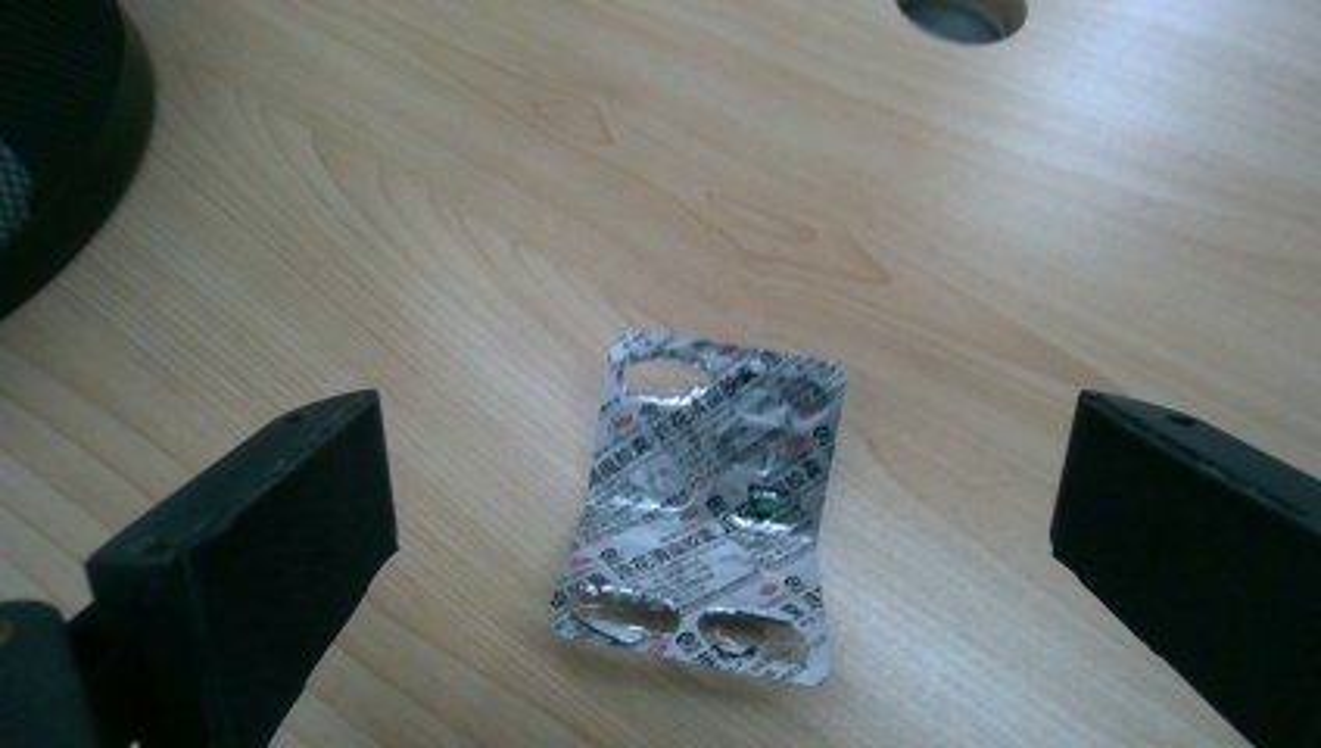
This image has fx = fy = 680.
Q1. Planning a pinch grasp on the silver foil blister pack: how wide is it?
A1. Approx. 5.6 centimetres

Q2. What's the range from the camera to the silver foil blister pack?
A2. Approx. 14.8 centimetres

